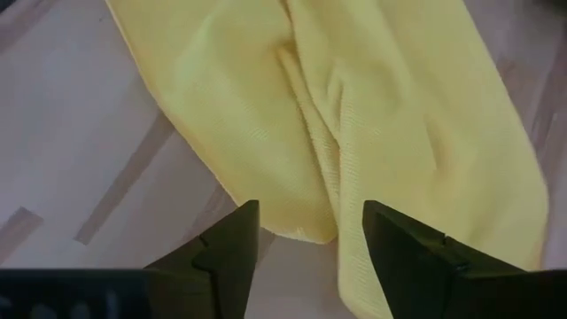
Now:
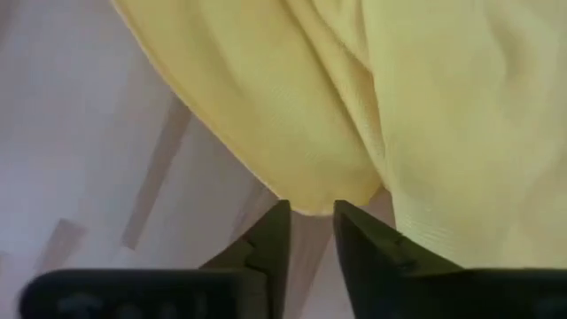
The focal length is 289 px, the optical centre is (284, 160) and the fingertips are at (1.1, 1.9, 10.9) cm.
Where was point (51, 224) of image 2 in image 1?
[10, 211]
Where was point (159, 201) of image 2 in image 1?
[123, 202]
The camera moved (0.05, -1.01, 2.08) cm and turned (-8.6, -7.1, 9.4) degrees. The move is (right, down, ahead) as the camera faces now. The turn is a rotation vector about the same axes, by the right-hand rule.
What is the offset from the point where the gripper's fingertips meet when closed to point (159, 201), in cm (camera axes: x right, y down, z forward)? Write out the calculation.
In image 1: (123, 202)
Lens distortion: small
Without the rotation = (123, 202) rotated by (8.6, 7.1, -9.4) degrees = (174, 178)
Shift in y = 178 − 201 = -23 px
Pixels from centre = 178 − 160 = 18 px
Depth = (focal length × move down − pixels from centre × move ahead) / shift = (289 × (-1.01) − 18 × 2.08) / (-23) = (-291.89 − 37.44) / (-23) = -329.33 / (-23) = 14.3 cm
Right of the camera = (x − centre x) × depth / focal length = (159 − 284) × 14.3 / 289 = -6.2 cm
Down from the camera = (y − centre y) × depth / focal length = (201 − 160) × 14.3 / 289 = 2.0 cm
Offset = (right, down, depth) − fingertips = (-6.2, 2.0, 14.3) − (1.1, 1.9, 10.9) = (-7.3, 0.1, 3.4) cm
Between the fingers? no
